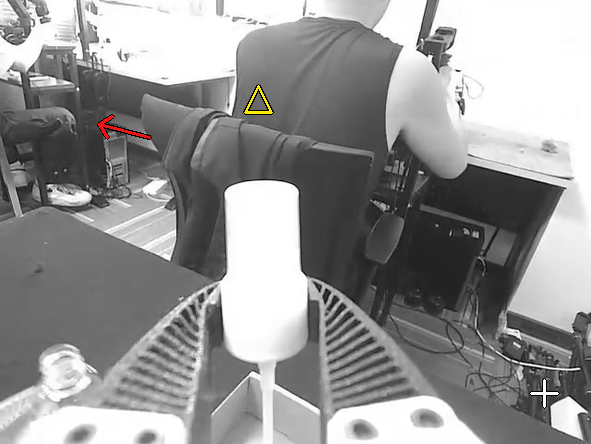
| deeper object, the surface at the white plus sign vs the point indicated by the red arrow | the point indicated by the red arrow |
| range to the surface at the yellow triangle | 0.73 metres |
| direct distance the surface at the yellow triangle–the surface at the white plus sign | 1.14 metres |
